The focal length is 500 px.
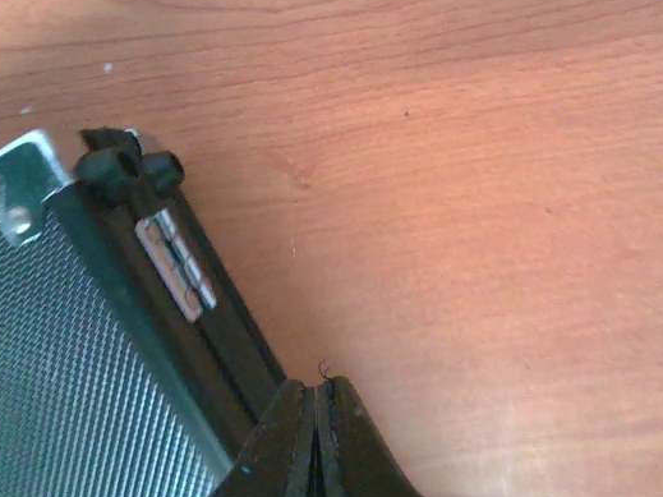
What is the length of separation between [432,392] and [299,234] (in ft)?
0.247

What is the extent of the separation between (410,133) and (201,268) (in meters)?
0.082

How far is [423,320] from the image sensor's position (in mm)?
181

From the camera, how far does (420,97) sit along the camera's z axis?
0.166 metres

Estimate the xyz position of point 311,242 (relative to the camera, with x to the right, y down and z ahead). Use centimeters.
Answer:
(-0.7, -0.2, 17.8)

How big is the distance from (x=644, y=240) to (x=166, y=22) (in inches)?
6.98

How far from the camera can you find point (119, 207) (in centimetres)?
11.8

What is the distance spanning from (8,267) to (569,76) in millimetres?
171

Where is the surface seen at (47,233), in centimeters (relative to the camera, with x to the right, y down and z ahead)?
(-6.6, -0.4, 11.3)

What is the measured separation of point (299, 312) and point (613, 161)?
11.7 cm

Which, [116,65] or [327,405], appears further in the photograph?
[116,65]

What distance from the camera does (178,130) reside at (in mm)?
173

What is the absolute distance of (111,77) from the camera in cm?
17.1

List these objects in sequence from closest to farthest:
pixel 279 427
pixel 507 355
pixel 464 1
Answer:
pixel 279 427 → pixel 464 1 → pixel 507 355

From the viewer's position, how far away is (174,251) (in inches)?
5.51

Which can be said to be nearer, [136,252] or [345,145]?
[136,252]

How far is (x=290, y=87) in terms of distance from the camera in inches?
6.59

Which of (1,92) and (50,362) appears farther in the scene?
(1,92)

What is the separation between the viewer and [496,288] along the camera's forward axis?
17.7 centimetres

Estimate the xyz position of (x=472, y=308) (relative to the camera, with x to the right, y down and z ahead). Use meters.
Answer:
(0.049, 0.021, 0.179)

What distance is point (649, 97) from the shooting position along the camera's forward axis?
0.160 m

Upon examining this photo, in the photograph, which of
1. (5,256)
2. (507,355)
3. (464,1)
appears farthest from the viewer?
(507,355)

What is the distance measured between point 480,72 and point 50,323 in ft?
0.480
